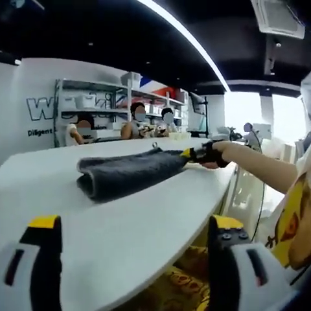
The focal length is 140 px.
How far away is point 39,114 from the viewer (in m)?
1.981

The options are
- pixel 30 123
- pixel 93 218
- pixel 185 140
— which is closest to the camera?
pixel 93 218

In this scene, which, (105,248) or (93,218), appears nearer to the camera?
(105,248)

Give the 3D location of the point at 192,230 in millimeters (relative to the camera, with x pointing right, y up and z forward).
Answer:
(56, -110, 174)

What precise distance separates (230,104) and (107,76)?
546.3 centimetres

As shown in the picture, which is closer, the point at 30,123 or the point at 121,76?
the point at 30,123

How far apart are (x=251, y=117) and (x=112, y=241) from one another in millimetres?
6751

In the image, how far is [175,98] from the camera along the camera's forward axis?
578.4 centimetres

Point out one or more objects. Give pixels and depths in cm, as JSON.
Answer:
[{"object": "grey towel", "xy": [125, 171], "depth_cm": 30.4}, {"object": "white table", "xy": [35, 195], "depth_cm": 21.6}]

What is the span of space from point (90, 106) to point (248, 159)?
262.4cm

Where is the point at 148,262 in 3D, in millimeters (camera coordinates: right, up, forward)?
(-4, -120, 118)

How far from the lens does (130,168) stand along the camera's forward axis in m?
0.330

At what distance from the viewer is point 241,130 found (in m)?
5.272

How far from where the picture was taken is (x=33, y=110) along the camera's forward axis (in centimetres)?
184.7

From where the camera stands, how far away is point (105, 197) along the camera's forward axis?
25.4cm

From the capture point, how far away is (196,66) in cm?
394.0

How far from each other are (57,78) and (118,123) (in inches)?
75.84

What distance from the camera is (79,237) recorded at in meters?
0.141
